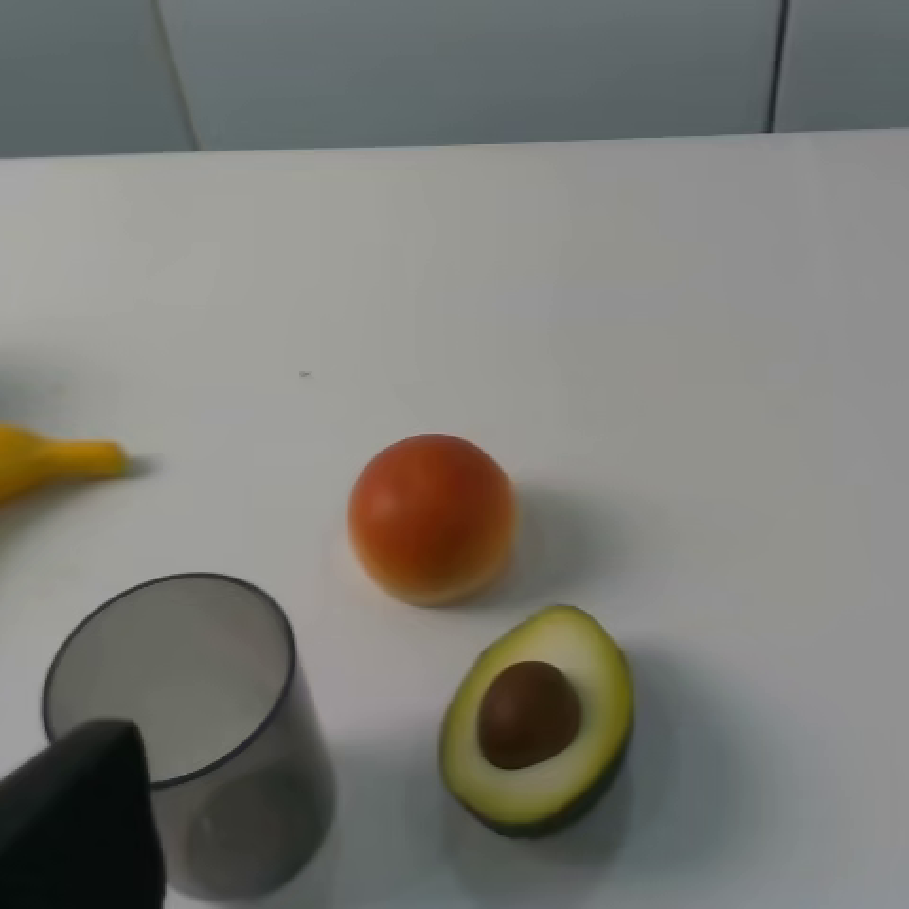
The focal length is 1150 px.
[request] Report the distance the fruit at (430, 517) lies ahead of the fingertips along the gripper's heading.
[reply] Close to 279 millimetres.
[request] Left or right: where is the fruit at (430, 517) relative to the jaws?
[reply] Left, as far as I can tell.
